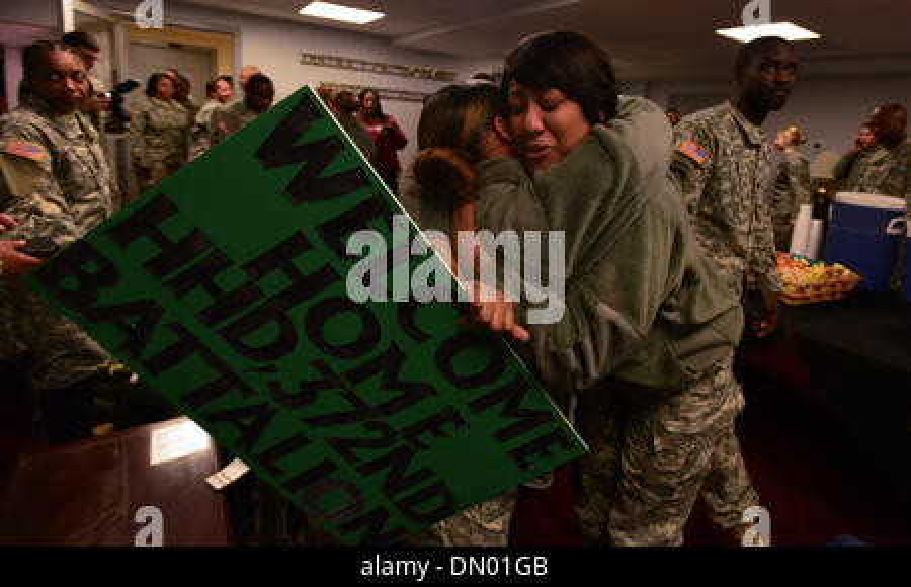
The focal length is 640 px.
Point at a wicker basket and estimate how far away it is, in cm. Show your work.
Position in the image: (820, 290)
Endpoints: (782, 298), (859, 280)
Apparent size = sqrt((859 - 782)^2 + (298 - 280)^2) = 79 px
Physical size ≈ 32.6 cm
Depth = focal length * physical size / apparent size = 640 * 32.6 / 79 = 264.1 cm
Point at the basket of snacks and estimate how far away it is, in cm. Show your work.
Position in the image: (812, 280)
Endpoints: (778, 274), (859, 282)
Apparent size = sqrt((859 - 778)^2 + (282 - 274)^2) = 81 px
Physical size ≈ 33.4 cm
Depth = focal length * physical size / apparent size = 640 * 33.4 / 81 = 263.9 cm
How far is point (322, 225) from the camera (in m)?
1.080
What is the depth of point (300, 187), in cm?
105.9
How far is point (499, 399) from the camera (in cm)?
123.4
